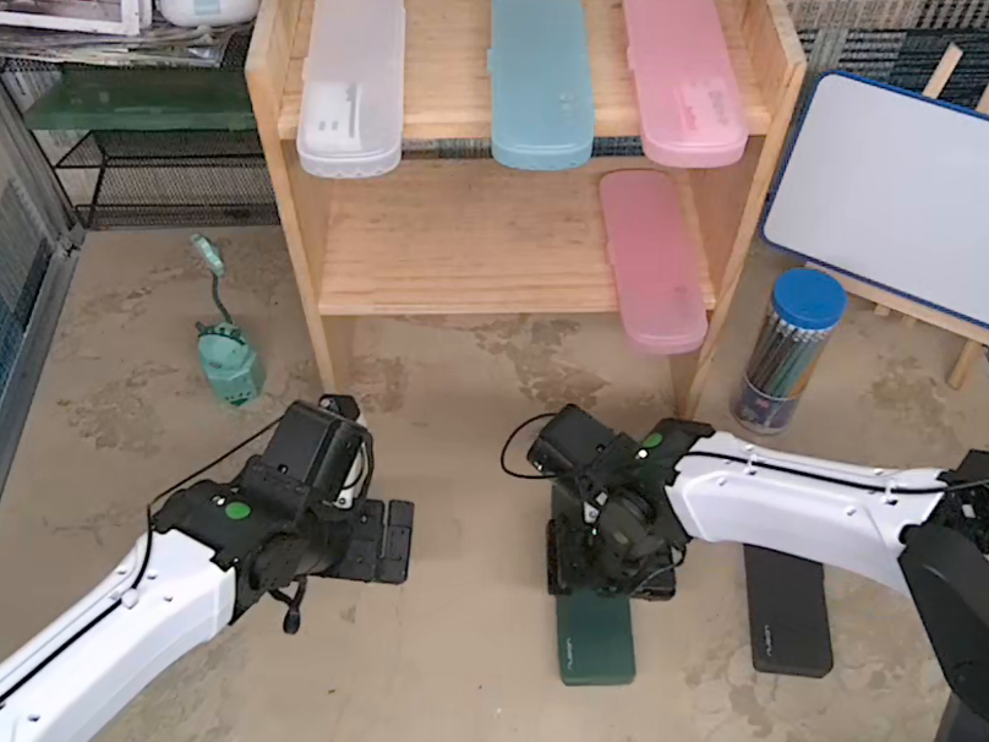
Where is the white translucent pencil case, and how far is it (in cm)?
(354, 80), 70.2 cm
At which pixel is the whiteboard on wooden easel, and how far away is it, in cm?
(852, 202), 96.7 cm
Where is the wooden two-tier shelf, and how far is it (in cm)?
(496, 148), 66.2 cm
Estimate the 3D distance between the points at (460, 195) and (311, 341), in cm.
21.4
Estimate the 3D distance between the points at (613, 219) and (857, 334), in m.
0.393
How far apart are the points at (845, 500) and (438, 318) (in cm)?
63.8
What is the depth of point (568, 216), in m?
0.932
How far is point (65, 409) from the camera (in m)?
1.054
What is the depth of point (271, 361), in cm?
108.9
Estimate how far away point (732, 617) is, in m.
0.898
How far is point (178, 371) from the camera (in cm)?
107.6
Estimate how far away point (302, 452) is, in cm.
64.8
